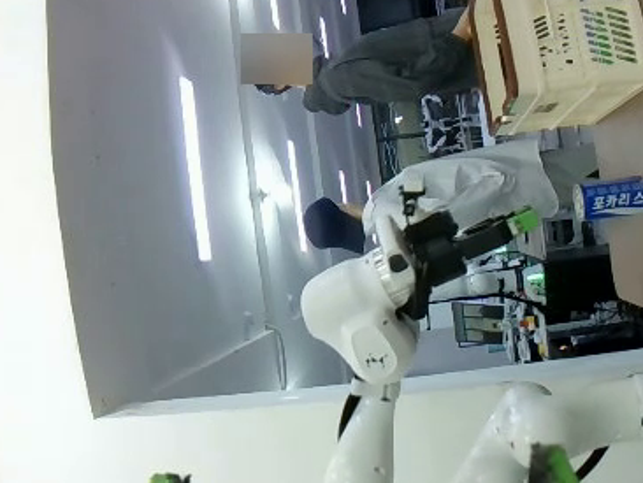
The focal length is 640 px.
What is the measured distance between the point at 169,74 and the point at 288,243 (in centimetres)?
161.5

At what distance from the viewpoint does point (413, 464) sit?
1.889 m

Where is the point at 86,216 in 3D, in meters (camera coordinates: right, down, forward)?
(-0.884, -0.103, 2.276)

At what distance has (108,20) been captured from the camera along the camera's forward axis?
252.4cm

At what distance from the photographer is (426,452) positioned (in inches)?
74.18

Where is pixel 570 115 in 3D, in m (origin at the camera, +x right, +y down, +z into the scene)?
(0.394, -0.209, 0.946)

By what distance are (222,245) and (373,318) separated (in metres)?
2.654

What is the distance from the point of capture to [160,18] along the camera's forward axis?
3.009 m

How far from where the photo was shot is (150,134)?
2806mm

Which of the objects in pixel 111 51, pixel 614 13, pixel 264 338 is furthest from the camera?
pixel 264 338

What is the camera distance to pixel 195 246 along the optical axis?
311.9cm

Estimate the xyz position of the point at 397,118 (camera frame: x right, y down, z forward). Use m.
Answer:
(0.763, -1.257, 6.314)

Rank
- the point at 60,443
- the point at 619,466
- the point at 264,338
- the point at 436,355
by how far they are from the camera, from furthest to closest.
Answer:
the point at 436,355, the point at 264,338, the point at 60,443, the point at 619,466

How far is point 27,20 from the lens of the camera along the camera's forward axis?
2116 millimetres

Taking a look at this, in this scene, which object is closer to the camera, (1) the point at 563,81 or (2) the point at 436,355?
(1) the point at 563,81

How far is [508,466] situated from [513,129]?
1.791 feet

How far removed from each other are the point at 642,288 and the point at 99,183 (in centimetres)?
202.8

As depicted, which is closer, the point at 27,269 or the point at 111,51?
the point at 27,269

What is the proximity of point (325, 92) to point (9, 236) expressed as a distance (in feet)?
4.095

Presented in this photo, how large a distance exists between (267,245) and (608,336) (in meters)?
2.117

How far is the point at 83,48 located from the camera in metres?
2.343

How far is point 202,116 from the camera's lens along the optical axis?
3381 millimetres

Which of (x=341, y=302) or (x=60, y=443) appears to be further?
(x=60, y=443)
